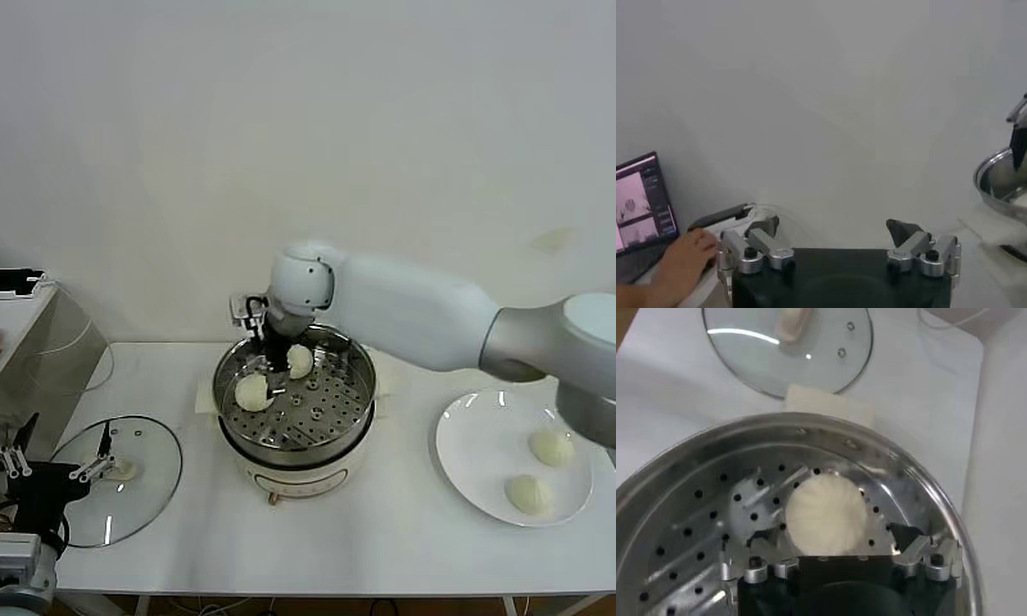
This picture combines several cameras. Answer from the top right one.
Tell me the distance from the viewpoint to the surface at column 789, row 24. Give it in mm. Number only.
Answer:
639
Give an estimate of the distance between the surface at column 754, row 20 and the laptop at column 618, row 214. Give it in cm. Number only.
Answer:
63.5
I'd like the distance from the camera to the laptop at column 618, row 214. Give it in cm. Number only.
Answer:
75.4
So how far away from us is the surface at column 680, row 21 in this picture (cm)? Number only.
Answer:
68.1
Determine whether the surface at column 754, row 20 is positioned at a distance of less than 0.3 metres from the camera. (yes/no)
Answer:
no
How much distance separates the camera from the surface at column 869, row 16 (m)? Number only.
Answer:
0.607
